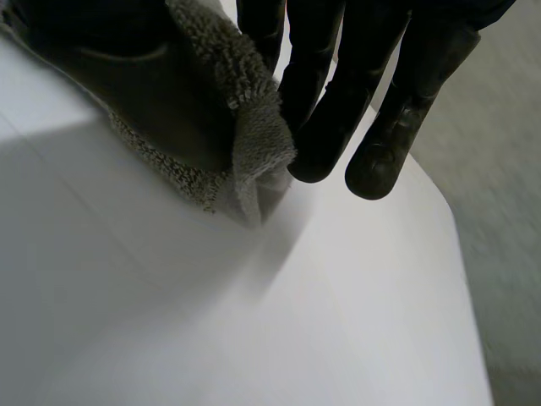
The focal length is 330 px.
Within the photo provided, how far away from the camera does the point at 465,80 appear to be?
0.513m

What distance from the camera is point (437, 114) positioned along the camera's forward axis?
0.547 meters

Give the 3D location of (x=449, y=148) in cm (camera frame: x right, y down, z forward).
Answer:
(30.8, -8.8, 56.2)

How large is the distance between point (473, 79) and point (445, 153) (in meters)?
0.123

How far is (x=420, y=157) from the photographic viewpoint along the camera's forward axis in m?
0.586

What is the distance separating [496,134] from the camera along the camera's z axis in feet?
1.729

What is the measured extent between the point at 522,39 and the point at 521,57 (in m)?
0.025

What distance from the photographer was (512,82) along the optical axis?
19.36 inches

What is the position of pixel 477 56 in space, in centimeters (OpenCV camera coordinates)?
(31.5, -21.6, 49.6)

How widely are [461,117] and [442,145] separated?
0.051 metres

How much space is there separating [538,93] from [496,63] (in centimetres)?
7.3

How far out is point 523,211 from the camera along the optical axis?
0.556m

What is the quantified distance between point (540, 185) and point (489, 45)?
238 millimetres

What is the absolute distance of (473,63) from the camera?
501 mm

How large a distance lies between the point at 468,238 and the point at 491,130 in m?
0.201

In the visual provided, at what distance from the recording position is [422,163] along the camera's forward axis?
1.926 feet

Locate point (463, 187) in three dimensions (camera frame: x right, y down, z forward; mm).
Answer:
(343, -22, 578)

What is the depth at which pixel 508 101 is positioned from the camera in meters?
0.503
